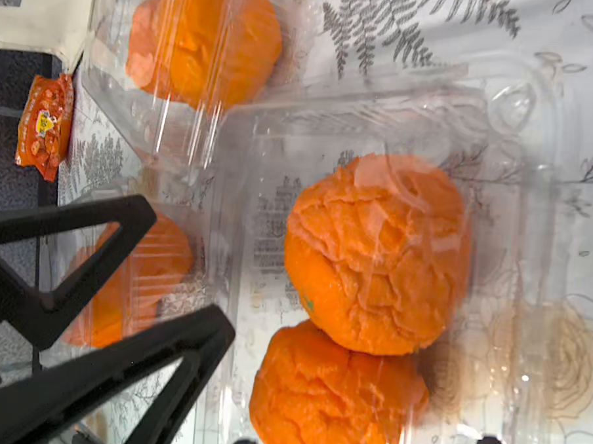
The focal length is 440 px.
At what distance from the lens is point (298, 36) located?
10.14 inches

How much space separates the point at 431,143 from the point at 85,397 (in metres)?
0.146

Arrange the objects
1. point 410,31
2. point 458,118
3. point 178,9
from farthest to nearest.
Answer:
point 178,9, point 410,31, point 458,118

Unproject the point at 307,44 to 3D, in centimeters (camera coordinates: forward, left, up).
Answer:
(24.9, -0.8, 9.4)

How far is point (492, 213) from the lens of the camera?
160 millimetres

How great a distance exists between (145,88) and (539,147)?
0.230 meters

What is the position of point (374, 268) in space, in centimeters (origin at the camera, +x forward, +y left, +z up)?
(14.0, -2.6, -1.4)

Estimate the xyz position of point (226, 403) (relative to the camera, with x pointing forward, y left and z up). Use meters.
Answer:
(0.307, 0.044, -0.113)

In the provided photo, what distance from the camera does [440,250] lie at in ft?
0.458

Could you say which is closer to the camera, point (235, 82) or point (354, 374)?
point (354, 374)

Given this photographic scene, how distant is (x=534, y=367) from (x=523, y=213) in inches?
2.01

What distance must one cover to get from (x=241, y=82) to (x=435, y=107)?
114 mm

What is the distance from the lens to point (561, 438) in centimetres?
13.9

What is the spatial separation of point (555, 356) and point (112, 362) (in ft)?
0.450

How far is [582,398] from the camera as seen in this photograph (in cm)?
13.4

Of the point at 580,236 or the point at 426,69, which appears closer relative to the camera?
the point at 580,236

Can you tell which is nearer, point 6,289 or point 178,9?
point 6,289

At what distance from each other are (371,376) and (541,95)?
4.31 inches

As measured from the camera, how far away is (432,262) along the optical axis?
13.9cm

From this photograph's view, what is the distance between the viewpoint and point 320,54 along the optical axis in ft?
0.792

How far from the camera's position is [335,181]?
153mm

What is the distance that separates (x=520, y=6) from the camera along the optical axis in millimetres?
152

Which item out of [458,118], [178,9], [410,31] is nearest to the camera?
[458,118]
